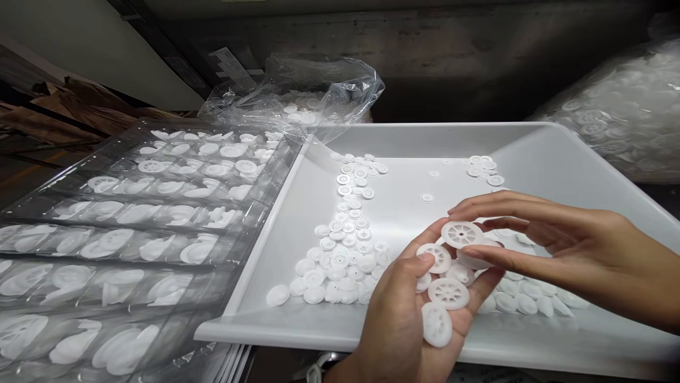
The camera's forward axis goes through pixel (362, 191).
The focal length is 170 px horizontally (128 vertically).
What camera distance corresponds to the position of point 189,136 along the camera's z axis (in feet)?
1.013

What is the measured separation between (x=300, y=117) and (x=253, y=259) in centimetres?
32.6

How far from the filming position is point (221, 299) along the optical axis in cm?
17.3

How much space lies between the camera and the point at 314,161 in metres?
0.337

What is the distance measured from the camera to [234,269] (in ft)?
0.627

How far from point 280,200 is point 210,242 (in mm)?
98

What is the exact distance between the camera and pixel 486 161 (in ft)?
1.249

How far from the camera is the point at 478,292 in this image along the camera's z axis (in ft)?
0.414

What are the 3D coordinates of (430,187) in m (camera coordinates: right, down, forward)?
(0.139, -0.010, 0.347)

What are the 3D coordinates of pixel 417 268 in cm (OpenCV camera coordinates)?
(3.6, 6.8, 11.3)

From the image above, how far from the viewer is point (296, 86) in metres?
0.330

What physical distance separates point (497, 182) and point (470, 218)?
0.970 feet

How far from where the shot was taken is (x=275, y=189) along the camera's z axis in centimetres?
26.4

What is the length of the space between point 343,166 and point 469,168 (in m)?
0.275

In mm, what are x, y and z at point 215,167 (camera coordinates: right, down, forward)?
(-220, -47, 256)

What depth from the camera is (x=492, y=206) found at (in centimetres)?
11.9
